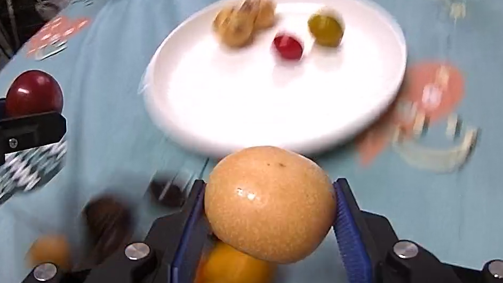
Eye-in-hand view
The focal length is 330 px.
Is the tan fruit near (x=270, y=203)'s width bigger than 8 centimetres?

No

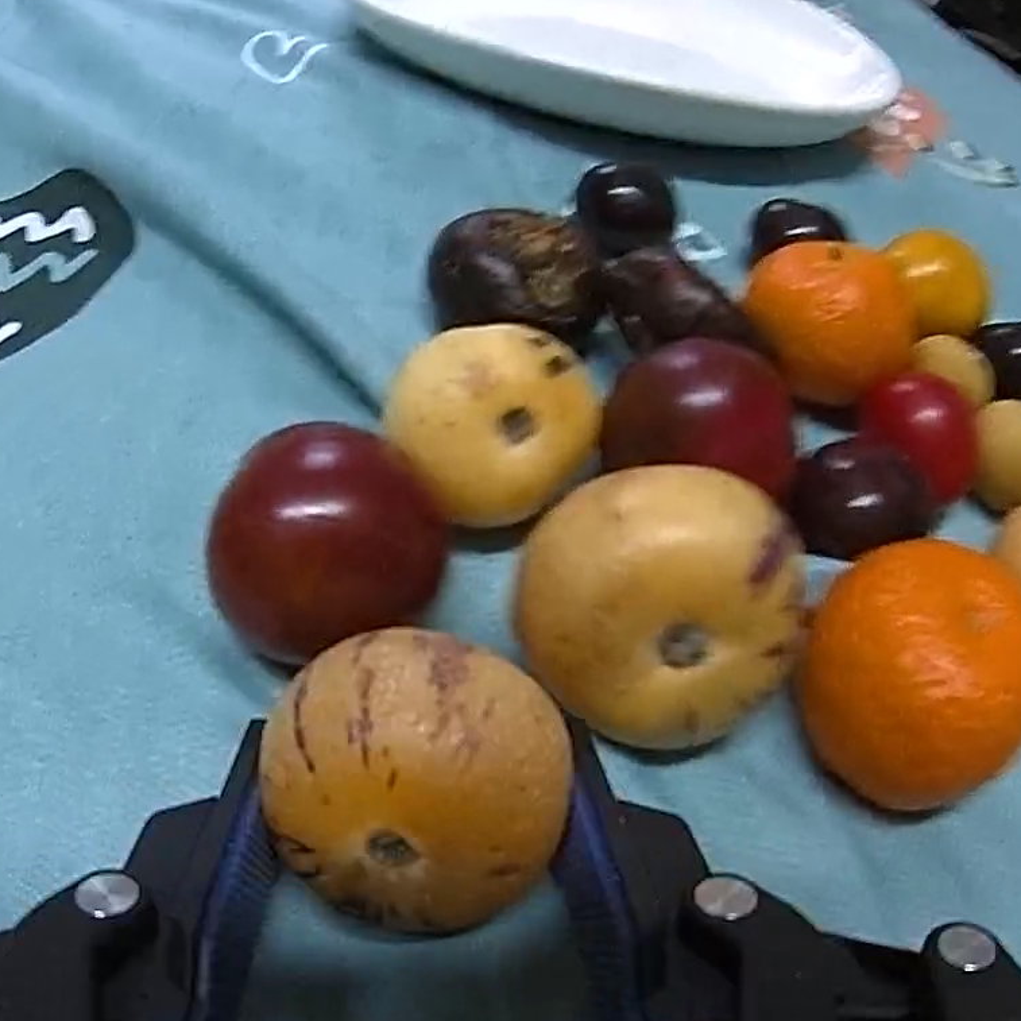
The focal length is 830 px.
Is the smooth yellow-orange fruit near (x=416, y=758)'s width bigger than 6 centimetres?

No

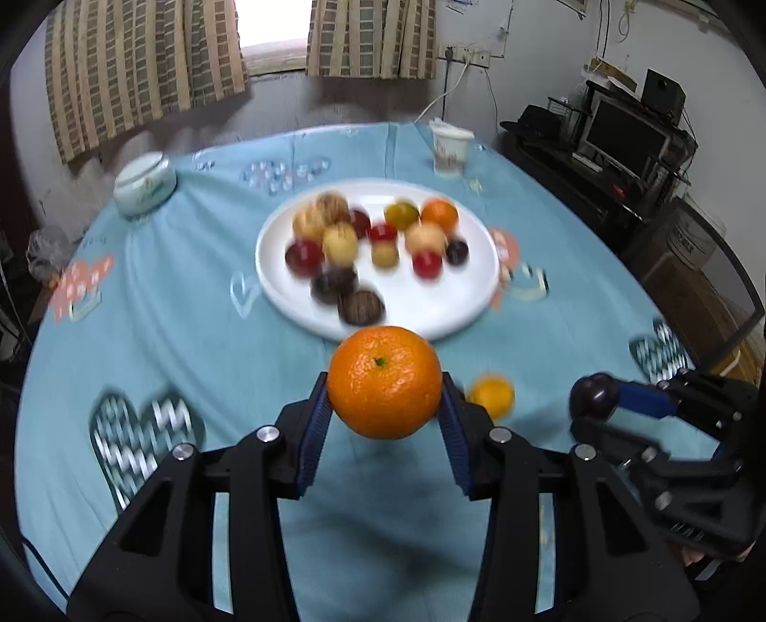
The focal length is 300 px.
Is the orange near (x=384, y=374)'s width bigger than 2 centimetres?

Yes

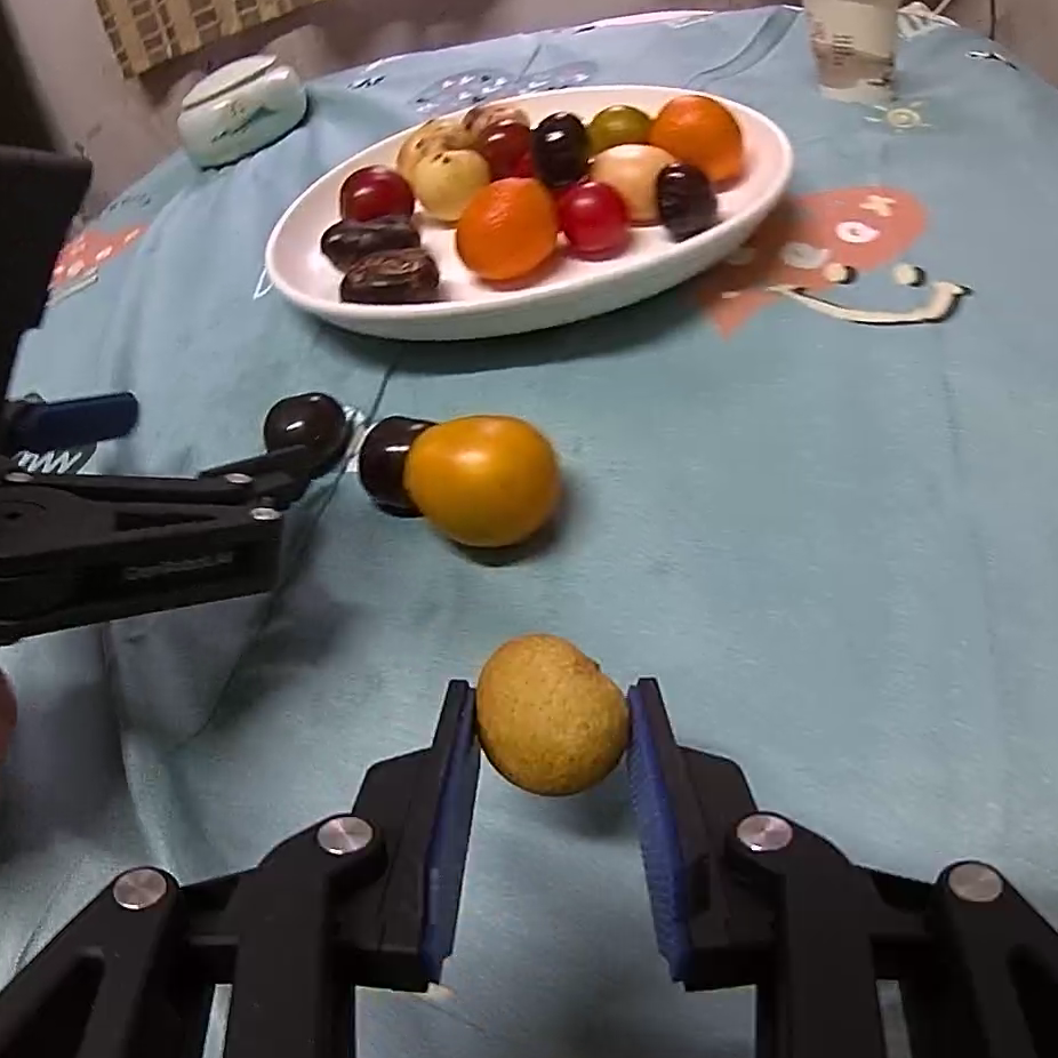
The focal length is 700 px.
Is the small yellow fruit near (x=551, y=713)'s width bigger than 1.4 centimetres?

Yes

